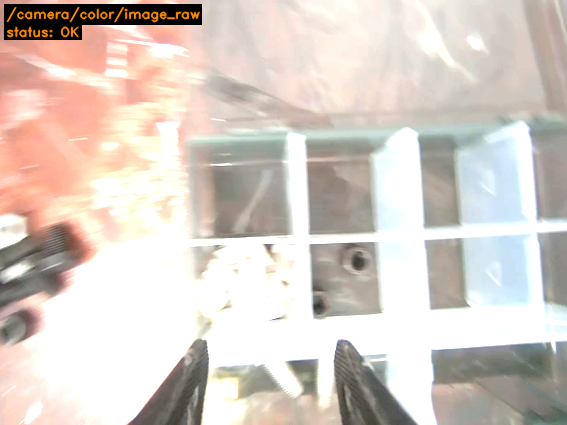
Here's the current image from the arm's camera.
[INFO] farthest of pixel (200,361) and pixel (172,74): Pixel (172,74)
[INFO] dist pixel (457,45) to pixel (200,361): 0.295 m
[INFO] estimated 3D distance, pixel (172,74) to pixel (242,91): 0.062 m
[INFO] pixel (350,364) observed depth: 0.078 m
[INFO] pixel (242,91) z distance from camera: 0.207 m
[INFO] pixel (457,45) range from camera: 0.222 m
